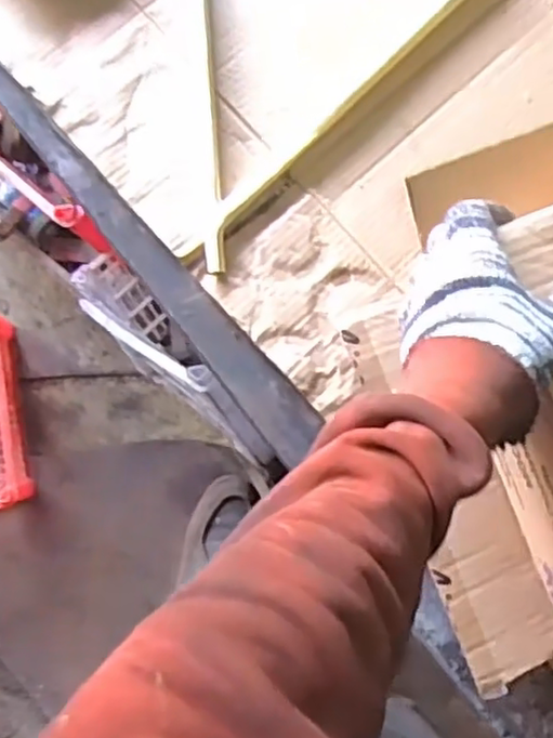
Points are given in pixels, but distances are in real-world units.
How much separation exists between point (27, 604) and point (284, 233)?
0.915 m

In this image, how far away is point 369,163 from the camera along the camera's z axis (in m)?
0.591

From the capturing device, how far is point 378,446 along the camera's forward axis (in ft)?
1.182

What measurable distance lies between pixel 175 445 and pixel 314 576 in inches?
36.92

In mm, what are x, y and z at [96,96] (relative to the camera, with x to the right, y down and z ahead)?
(-144, -219, 582)

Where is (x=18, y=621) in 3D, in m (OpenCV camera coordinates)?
(-0.423, 0.415, 1.219)

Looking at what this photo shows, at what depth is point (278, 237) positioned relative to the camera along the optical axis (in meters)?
0.581

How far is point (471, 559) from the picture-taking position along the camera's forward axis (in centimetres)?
54.2

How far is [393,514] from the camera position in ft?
1.101

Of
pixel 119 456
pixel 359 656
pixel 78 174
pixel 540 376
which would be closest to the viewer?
pixel 359 656

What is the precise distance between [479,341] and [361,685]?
18.9cm

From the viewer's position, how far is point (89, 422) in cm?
125.8

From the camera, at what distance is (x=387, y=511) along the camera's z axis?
33.6cm

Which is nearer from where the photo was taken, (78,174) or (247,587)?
(247,587)

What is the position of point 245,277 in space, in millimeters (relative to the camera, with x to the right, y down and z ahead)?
(-25, -73, 577)

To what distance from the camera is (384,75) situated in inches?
23.36

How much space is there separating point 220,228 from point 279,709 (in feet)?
1.264

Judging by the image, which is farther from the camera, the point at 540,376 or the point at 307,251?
the point at 307,251

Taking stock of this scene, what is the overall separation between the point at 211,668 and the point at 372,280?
1.236 feet

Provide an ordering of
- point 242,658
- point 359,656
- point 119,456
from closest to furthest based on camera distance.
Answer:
1. point 242,658
2. point 359,656
3. point 119,456

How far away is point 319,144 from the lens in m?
0.591

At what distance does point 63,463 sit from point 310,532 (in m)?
0.999
